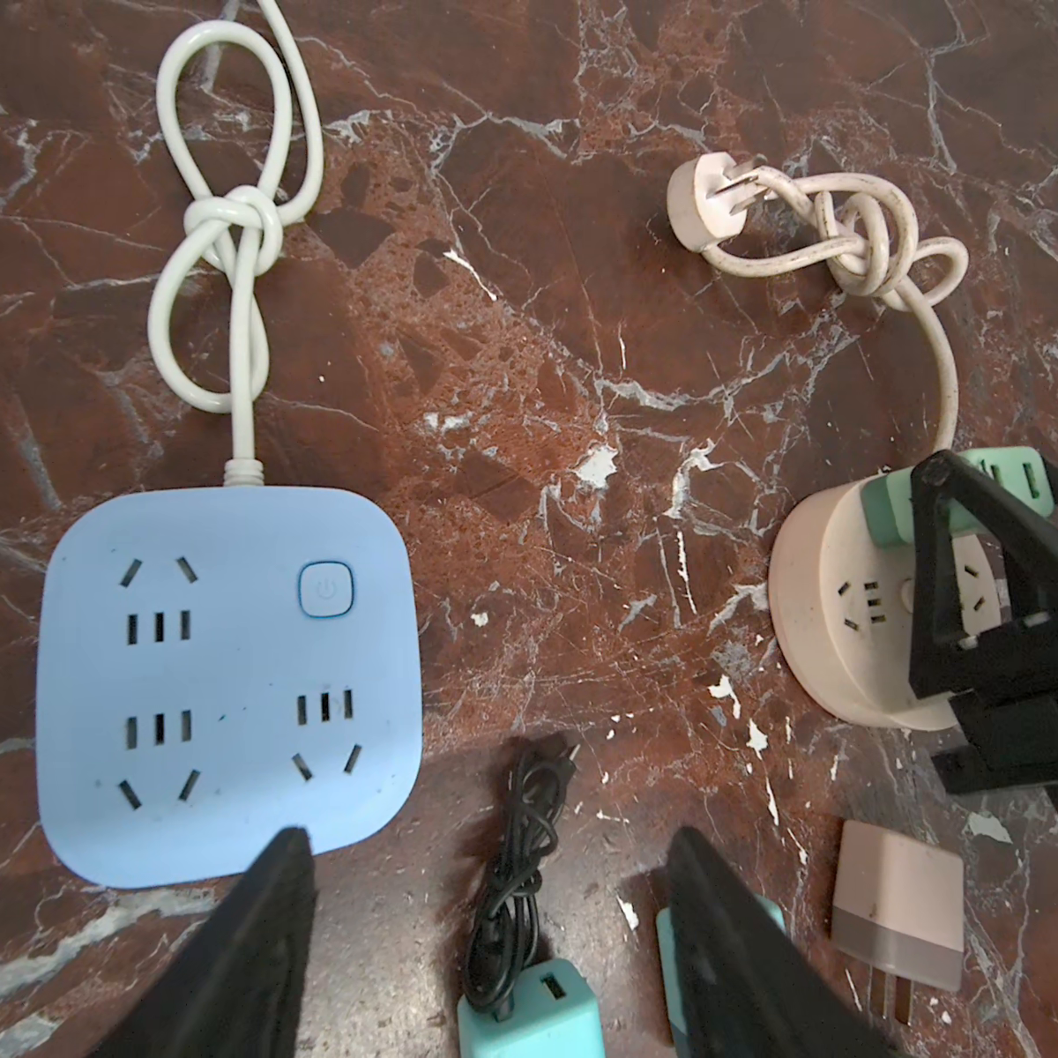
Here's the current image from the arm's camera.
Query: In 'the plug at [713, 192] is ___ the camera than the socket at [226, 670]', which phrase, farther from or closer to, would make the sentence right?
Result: farther from
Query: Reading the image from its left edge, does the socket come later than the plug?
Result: no
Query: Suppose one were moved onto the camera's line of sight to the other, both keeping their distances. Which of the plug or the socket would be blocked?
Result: the plug
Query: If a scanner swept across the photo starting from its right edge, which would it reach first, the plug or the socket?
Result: the plug
